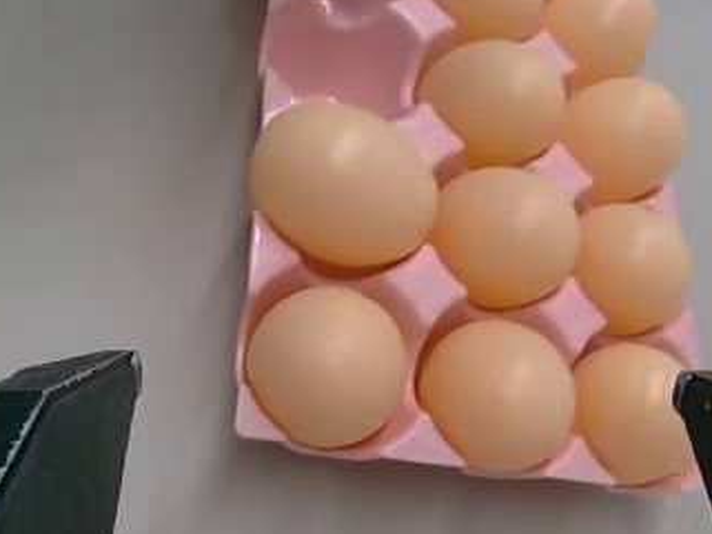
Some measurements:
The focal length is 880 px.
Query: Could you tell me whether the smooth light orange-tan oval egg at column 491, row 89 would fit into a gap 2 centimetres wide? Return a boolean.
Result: false
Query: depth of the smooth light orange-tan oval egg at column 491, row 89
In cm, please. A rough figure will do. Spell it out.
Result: twenty-five centimetres
